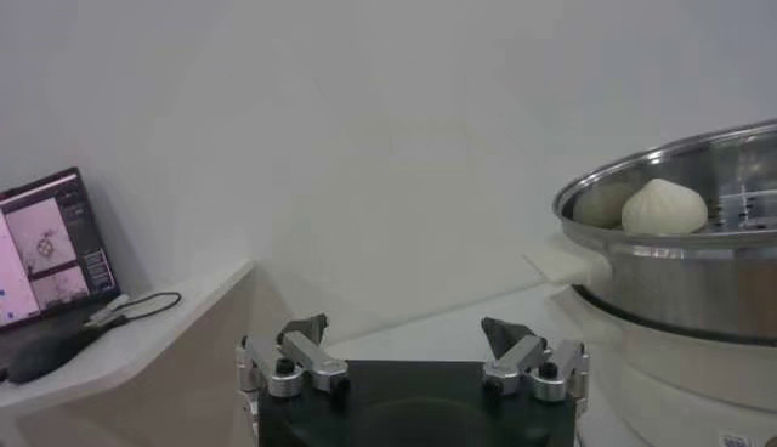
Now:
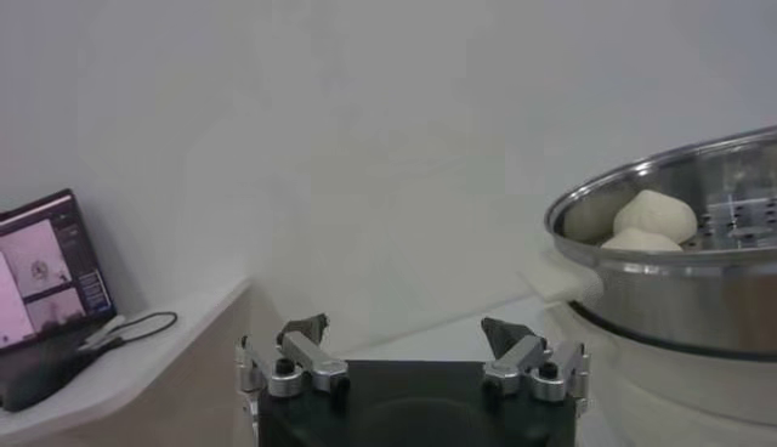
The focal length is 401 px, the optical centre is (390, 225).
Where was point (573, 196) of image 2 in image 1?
[583, 183]
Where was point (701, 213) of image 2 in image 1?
[712, 203]
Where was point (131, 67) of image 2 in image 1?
[138, 45]
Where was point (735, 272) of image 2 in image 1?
[747, 255]
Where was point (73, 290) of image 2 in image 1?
[78, 269]
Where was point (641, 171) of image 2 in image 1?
[653, 160]
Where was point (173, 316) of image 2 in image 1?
[176, 296]
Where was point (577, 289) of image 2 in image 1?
[585, 273]
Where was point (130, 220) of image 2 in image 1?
[135, 200]
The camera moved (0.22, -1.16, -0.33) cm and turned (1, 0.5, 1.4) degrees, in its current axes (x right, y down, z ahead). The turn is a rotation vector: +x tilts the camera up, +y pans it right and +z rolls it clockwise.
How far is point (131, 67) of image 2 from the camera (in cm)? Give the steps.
In image 1: (138, 45)
Lens distortion: small
Without the rotation = (138, 45) rotated by (-1, -0.5, -1.4) degrees = (131, 59)
Disparity in y = 59 - 67 = -8 px, too small to triangulate
Depth by eye: about 66.5 cm
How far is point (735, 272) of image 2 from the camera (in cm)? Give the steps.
In image 1: (747, 255)
Lens distortion: small
Without the rotation = (747, 255) rotated by (-1, -0.5, -1.4) degrees = (742, 253)
Disparity in y = 253 - 272 = -19 px
Pixels from centre = 253 - 225 = 28 px
Depth = (focal length * move down - pixels from centre * move ahead) / disparity = (401 * (-1.16) - 28 * (-0.33)) / (-19) = (-465.16 - (-9.24)) / (-19) = -455.92 / (-19) = 24.0 cm
